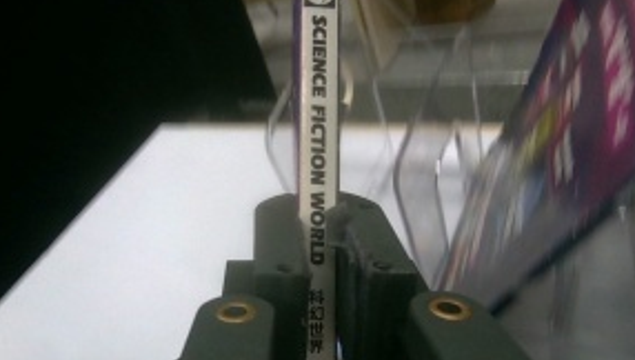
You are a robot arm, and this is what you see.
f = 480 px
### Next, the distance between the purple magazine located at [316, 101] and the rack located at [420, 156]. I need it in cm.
22.1 centimetres

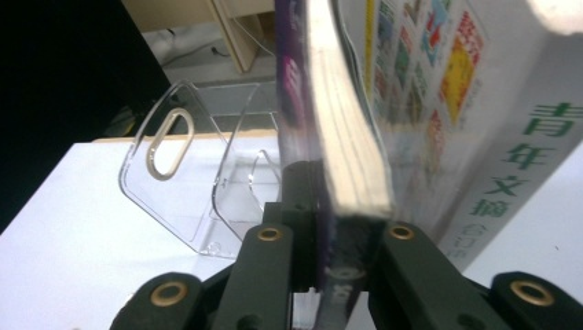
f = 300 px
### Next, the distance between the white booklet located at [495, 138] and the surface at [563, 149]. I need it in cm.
1.3 centimetres

